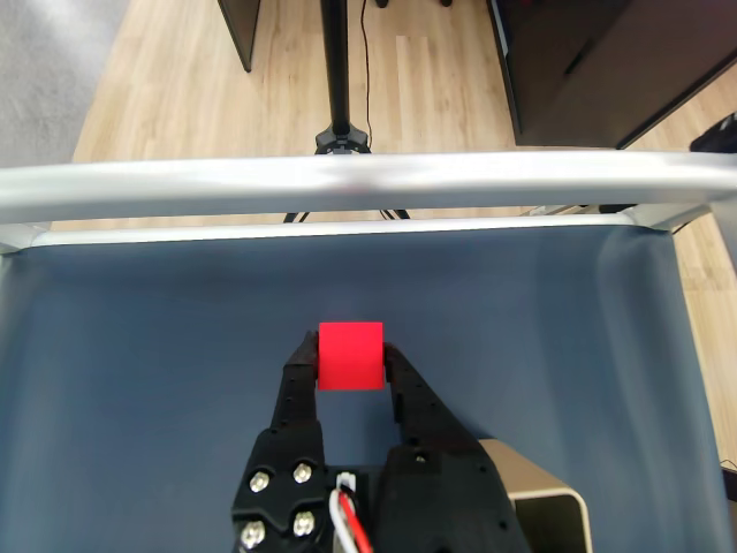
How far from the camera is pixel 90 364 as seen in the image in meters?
0.22

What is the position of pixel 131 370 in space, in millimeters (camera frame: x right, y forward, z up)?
(-176, 218, -72)

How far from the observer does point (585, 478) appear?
8.42 inches

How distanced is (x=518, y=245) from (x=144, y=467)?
13.43 inches

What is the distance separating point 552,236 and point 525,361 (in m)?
0.11

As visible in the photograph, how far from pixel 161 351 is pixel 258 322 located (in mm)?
77

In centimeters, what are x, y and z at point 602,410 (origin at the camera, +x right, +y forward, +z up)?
(19.4, 22.5, -10.7)

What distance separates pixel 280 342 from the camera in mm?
223

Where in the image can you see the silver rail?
[369, 184]

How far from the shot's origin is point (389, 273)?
0.23m

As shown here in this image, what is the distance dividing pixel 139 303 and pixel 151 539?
17.1cm

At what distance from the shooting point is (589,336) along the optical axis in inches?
9.27

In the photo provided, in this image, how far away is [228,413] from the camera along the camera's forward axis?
215 millimetres

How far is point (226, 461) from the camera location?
21.1 cm

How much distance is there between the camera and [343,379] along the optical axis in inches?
5.71
